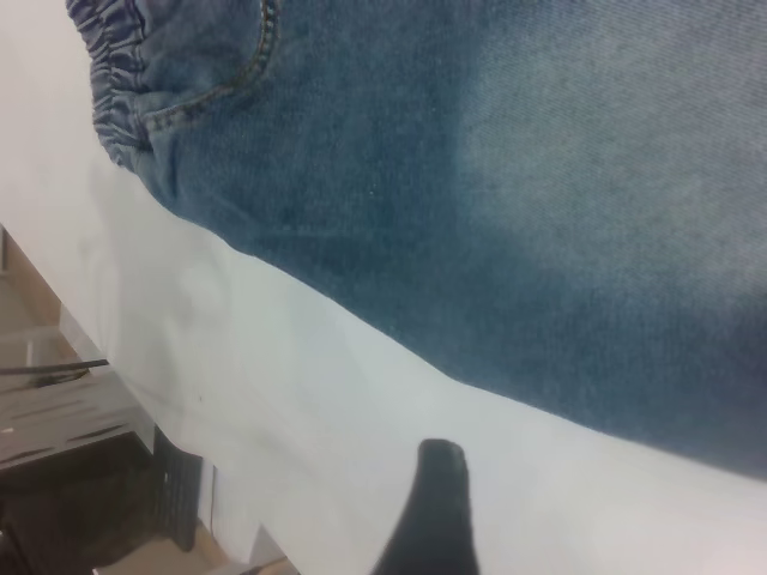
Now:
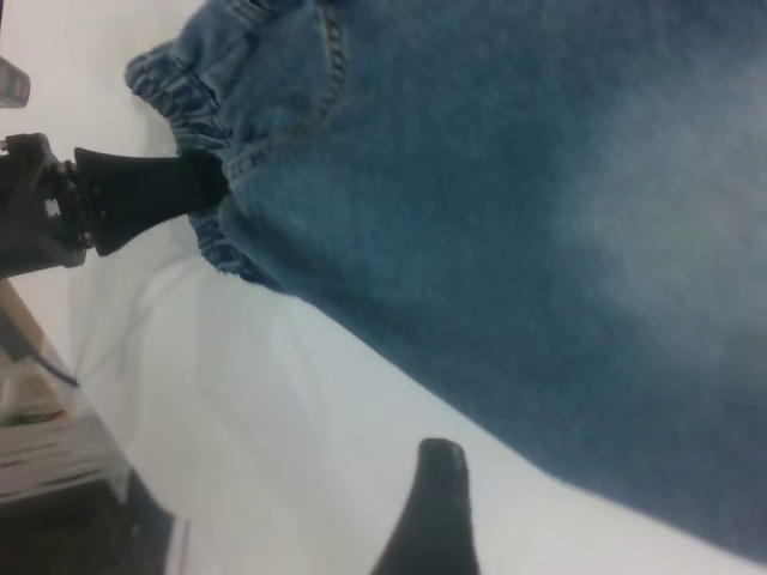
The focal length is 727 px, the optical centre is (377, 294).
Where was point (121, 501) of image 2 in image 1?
[151, 452]
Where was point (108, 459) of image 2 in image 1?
[131, 414]
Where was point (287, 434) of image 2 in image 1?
[287, 368]
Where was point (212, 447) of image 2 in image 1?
[220, 386]
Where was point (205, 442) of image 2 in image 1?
[213, 382]
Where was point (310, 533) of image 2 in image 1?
[316, 460]
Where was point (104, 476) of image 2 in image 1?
[130, 429]
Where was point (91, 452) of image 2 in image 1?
[118, 407]
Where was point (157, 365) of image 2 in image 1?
[162, 312]
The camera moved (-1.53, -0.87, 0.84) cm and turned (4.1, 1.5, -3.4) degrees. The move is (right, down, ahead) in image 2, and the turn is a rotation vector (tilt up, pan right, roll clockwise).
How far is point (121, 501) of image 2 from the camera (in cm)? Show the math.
Same point in image 1: (151, 452)
Lens distortion: small
With the camera's turn undone = (151, 452) rotated by (-4.1, -1.5, 3.4) degrees = (115, 494)
Disparity in y = 494 − 501 = -7 px, too small to triangulate
Depth ≈ 122.9 cm
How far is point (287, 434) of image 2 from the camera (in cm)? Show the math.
Same point in image 1: (287, 368)
Lens distortion: small
With the camera's turn undone = (287, 368) rotated by (-4.1, -1.5, 3.4) degrees = (261, 415)
Disparity in x = 261 − 287 = -26 px
Pixels from centre = 261 − 377 = -116 px
Depth = (focal length × move right − pixels from centre × move ahead) / disparity = (727 × (-1.53) − (-116) × 0.84) / (-26) = (-1112.31 − (-97.44)) / (-26) = -1014.87 / (-26) = 39.0 cm
